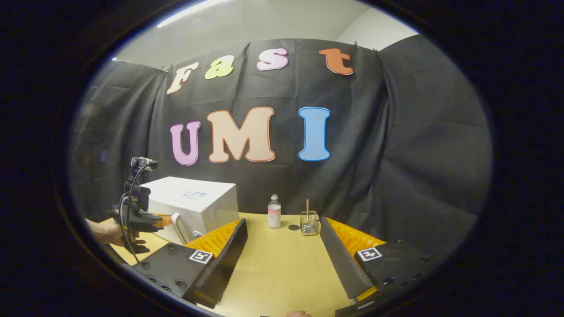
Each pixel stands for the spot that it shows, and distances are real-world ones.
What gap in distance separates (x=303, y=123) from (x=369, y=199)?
2.166 feet

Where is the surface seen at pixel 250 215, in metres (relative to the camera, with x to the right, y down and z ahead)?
(-0.185, 0.353, 0.752)

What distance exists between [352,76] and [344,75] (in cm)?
5.2

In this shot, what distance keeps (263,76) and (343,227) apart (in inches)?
34.40

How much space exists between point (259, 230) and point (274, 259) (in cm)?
22.6

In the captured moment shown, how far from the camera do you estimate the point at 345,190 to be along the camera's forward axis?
2.451 feet

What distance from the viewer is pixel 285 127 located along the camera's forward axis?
710mm

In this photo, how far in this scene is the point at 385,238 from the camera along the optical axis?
55.4 centimetres

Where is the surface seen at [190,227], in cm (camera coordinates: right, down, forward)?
(-28.6, 23.0, 32.3)

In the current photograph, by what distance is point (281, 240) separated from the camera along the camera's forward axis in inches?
21.04

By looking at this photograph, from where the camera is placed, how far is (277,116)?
2.308 ft

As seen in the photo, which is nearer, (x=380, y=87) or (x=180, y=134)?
(x=380, y=87)

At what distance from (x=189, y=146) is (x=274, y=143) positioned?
0.549m

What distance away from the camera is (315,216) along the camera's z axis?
596mm

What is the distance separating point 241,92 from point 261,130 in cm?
29.3

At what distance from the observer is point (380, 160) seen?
69.0 cm

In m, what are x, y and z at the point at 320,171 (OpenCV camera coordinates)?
(0.202, 0.055, 0.742)

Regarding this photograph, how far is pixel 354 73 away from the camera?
626mm

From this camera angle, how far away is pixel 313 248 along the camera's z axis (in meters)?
0.465
